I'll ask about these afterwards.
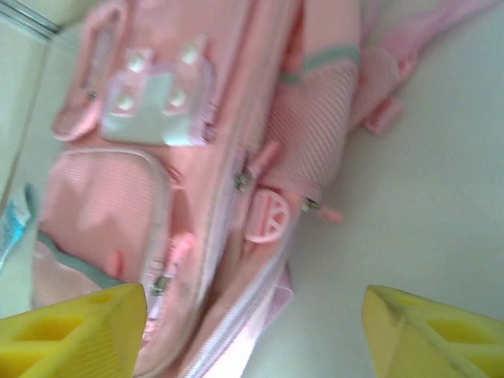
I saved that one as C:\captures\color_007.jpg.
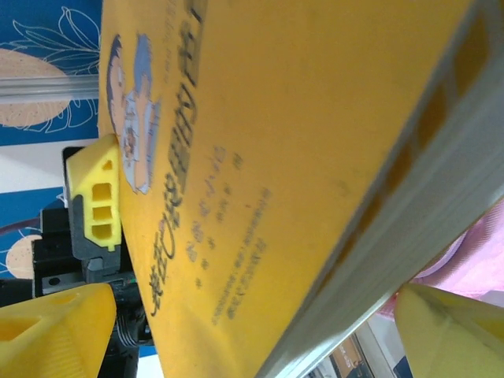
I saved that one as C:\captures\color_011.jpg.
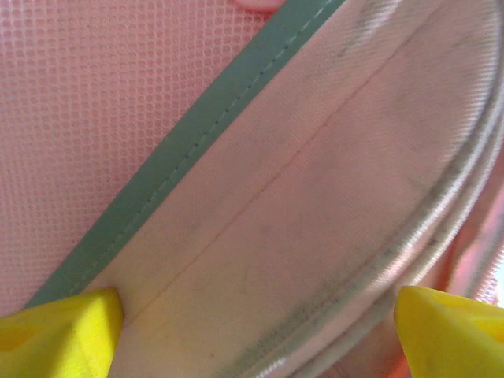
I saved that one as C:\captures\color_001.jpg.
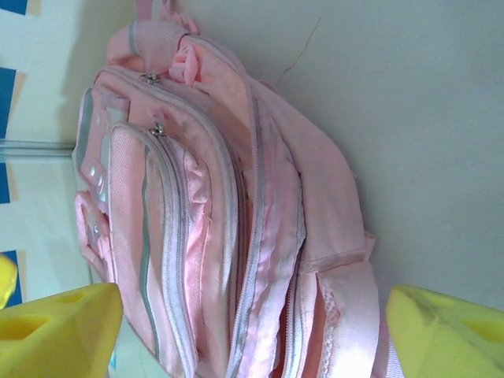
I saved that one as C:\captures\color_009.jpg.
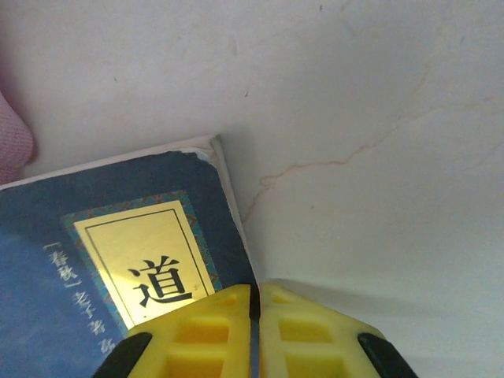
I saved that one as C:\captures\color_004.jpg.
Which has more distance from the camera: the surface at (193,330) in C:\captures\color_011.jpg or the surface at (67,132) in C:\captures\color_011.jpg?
The surface at (67,132) in C:\captures\color_011.jpg
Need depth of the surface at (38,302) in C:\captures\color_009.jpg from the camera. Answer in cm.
7.7 cm
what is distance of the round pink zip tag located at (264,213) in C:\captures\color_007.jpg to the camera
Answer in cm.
19.3 cm
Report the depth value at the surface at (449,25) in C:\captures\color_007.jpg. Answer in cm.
21.5 cm
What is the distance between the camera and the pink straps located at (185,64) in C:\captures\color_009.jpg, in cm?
26.3 cm
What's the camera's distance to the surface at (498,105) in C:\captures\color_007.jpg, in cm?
18.9 cm
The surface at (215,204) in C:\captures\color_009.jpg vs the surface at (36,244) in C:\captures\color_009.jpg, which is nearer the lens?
The surface at (215,204) in C:\captures\color_009.jpg
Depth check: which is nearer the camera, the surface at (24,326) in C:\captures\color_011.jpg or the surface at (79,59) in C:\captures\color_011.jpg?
The surface at (24,326) in C:\captures\color_011.jpg
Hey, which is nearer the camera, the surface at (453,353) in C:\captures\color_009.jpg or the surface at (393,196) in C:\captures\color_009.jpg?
The surface at (453,353) in C:\captures\color_009.jpg
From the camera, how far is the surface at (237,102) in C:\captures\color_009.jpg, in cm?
21.1 cm
